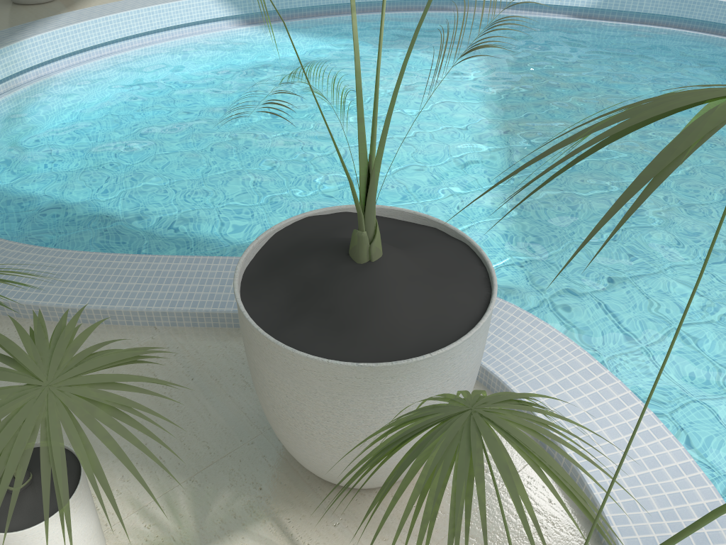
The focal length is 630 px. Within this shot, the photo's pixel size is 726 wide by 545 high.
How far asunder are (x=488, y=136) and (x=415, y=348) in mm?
3227

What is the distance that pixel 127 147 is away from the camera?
13.6ft

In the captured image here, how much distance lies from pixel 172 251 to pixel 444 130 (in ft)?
7.09

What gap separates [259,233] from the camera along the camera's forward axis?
3350 millimetres

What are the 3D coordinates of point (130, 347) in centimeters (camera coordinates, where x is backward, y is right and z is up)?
(-228, -84, -27)

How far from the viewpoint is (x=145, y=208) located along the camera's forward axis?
3.54m

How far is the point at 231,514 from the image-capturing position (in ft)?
5.77

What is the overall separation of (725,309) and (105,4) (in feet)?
18.0

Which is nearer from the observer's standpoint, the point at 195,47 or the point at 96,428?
the point at 96,428

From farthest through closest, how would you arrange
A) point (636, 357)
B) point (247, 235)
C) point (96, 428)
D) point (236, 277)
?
point (247, 235) > point (636, 357) > point (236, 277) > point (96, 428)

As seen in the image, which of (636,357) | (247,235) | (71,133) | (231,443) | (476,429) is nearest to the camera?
(476,429)

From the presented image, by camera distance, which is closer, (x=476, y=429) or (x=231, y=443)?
(x=476, y=429)

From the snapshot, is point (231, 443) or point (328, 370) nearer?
point (328, 370)

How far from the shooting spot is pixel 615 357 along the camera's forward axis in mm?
2641

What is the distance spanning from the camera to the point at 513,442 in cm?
95

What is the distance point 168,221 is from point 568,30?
4836mm

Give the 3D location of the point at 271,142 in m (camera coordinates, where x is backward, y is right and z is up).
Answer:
(-4.23, -0.61, 0.88)

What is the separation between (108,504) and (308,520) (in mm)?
570

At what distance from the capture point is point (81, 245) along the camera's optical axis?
3.24m

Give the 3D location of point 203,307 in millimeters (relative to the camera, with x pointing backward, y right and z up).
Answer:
(-2342, -596, -131)

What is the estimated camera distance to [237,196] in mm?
3656

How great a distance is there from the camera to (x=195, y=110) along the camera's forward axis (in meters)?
4.64

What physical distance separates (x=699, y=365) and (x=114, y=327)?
92.6 inches
